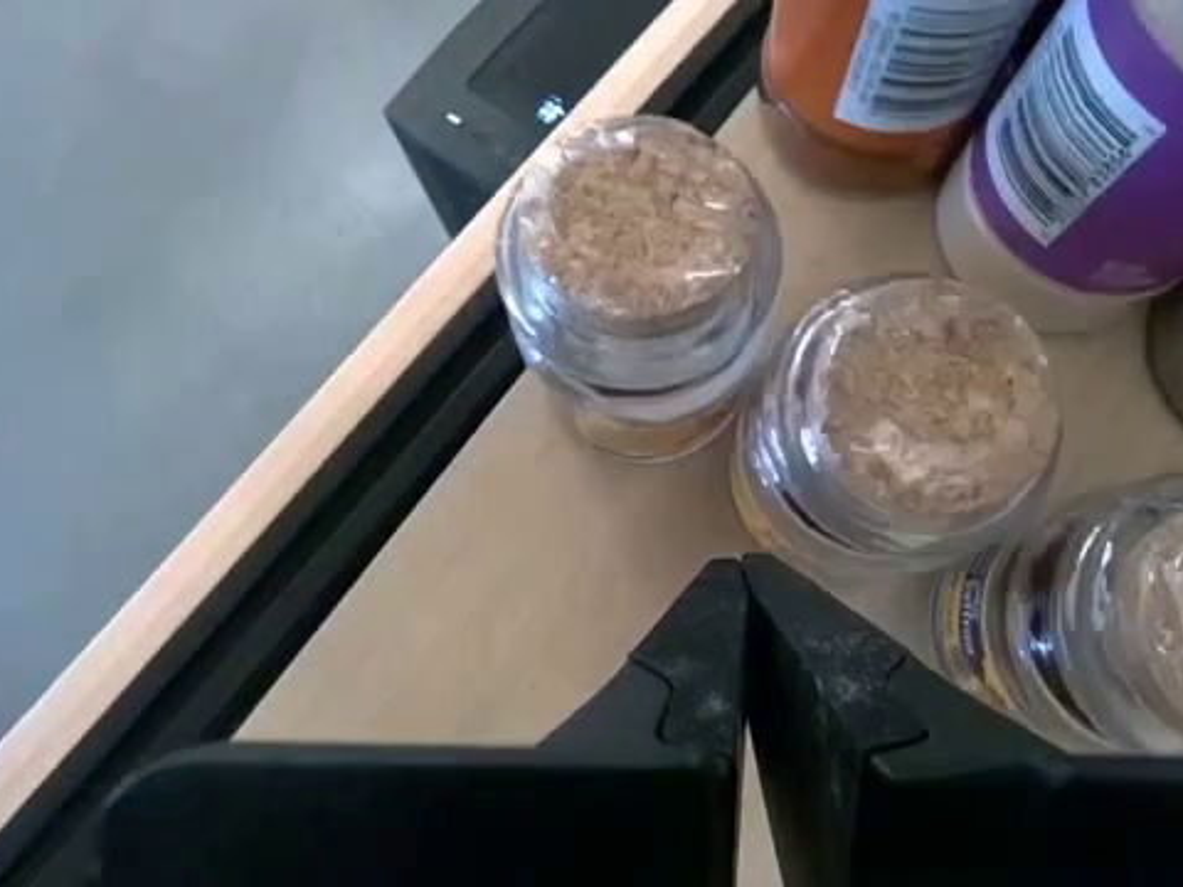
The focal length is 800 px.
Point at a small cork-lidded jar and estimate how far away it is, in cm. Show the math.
Pixel: (639, 230)
Opposite edges: (498, 250), (766, 317)
Span in the image = √((766 − 498)² + (317 − 250)²) = 276 px
True span ≈ 3.6 cm
Distance = focal length × true span ÷ span in the image = 800 × 3.6 ÷ 276 = 10.4 cm
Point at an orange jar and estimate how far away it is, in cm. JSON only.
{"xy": [881, 65], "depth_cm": 13.0}
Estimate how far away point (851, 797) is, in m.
0.06
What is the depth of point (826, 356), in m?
0.10
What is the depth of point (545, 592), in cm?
14.6
